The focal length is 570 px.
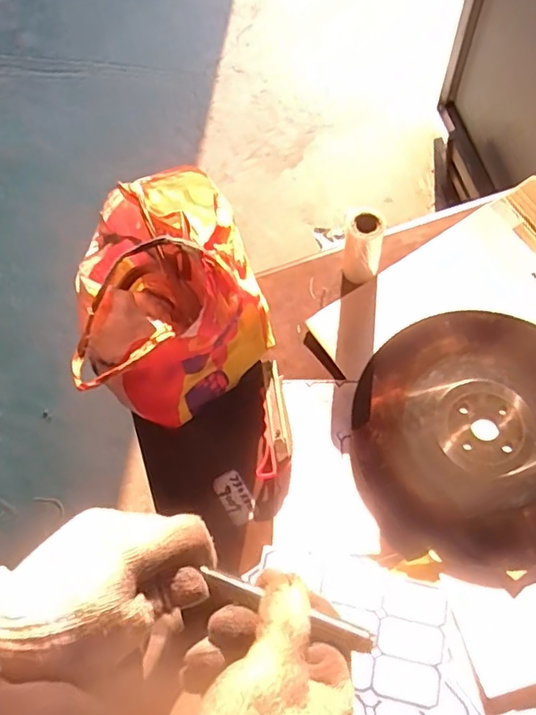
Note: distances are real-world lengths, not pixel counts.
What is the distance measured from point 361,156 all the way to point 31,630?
1.746 m

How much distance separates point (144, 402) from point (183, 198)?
0.226 meters

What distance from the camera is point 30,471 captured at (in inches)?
58.33

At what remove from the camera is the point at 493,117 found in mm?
1757

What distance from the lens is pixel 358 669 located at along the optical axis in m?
0.584

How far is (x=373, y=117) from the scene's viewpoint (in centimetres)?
185.1

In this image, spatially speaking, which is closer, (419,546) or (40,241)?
(419,546)

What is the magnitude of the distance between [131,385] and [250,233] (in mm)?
1183

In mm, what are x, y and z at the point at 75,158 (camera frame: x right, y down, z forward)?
(-633, -652, 1864)

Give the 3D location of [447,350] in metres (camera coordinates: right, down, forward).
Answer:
(0.227, -0.009, 0.719)

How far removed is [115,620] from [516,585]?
460 mm

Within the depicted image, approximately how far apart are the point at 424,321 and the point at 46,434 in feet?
3.740

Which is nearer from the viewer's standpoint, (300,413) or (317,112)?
(300,413)

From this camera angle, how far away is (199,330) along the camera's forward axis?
20.45 inches

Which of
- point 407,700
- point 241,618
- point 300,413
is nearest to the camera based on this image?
point 241,618

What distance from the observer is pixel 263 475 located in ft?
2.177

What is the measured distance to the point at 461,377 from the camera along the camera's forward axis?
27.66 inches

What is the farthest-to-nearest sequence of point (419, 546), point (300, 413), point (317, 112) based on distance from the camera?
1. point (317, 112)
2. point (300, 413)
3. point (419, 546)

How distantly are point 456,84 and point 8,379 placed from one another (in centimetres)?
158.2

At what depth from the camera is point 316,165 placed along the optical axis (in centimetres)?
180.2

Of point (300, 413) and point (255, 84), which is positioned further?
point (255, 84)

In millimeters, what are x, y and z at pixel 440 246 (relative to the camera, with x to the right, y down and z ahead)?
(237, -153, 781)

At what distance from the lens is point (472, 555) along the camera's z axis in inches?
24.62
